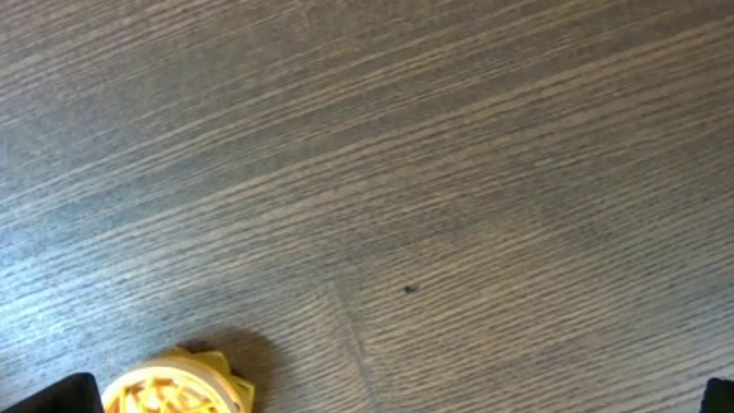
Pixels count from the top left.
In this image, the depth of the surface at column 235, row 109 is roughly 8.6 inches.
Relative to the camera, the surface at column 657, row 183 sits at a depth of 8.1 inches.
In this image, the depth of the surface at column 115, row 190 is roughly 8.9 inches.
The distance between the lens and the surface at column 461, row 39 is 8.3 inches.
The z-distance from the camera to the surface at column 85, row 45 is 8.8 inches.
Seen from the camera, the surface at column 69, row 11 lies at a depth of 8.8 inches.
